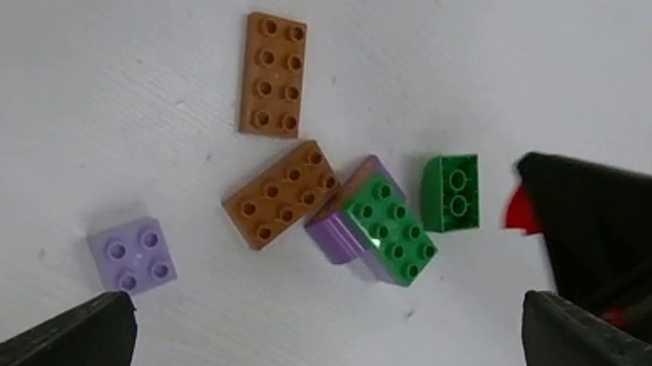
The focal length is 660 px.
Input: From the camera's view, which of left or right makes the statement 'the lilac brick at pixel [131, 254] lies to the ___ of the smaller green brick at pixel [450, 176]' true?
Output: left
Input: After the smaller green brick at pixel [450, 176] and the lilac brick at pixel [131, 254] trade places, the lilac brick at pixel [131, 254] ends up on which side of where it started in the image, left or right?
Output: right
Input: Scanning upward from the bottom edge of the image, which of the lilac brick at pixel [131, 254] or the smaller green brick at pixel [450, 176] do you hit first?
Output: the lilac brick
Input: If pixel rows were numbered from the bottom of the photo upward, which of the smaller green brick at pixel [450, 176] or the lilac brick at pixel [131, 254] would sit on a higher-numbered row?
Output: the smaller green brick
